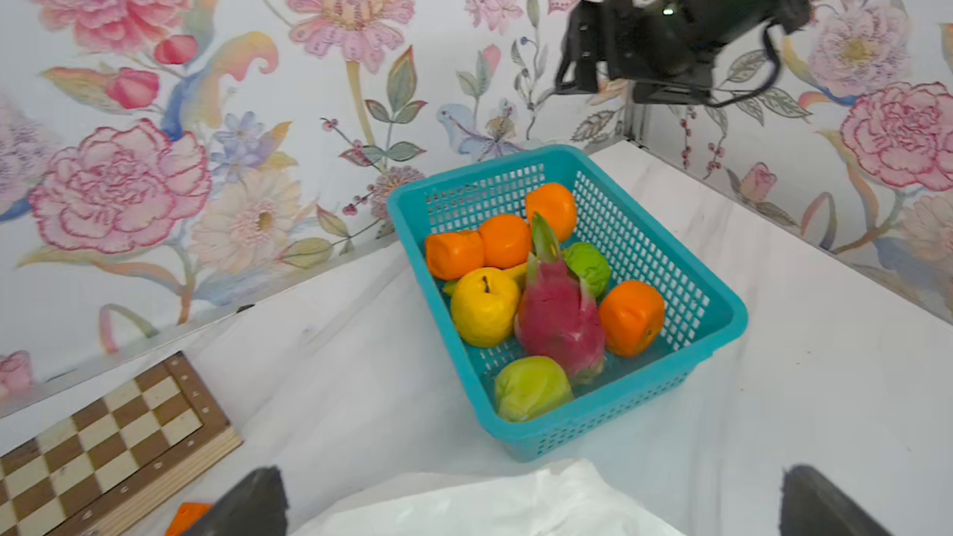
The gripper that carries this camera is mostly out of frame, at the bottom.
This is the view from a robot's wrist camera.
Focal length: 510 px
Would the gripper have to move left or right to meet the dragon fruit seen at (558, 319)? right
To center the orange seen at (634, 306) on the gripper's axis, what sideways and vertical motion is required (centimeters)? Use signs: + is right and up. [10.9, -23.5]
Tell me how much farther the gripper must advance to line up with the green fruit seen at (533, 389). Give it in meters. 0.273
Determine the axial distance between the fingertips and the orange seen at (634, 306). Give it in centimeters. 36.6
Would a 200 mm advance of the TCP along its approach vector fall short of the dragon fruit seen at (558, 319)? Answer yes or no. Yes
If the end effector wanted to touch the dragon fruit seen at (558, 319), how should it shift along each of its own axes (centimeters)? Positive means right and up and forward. [2.9, -22.2, 33.1]
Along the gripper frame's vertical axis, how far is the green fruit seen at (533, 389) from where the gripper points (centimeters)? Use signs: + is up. -24.7
